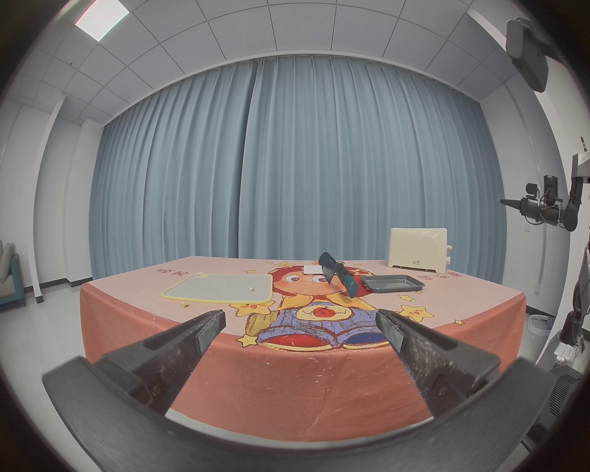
[request] Depth of the spot at (362, 354) from the viewer?
[reply] 0.155 m
[request] Camera distance of the spot at (355, 175)?
[reply] 1.190 m
[request] Order the spot at (228, 293) and the spot at (426, 168) by distance to the camera: which is closest?
[reply] the spot at (228, 293)
[request] Find the distance between the spot at (160, 180) and the camera.
[reply] 1.307 m
[request] Is the spot at (163, 153) set back farther from the camera than the spot at (437, 191)?
[reply] yes
[request] What's the 3D distance the spot at (160, 180) to the spot at (163, 153)?
[reply] 0.313 m
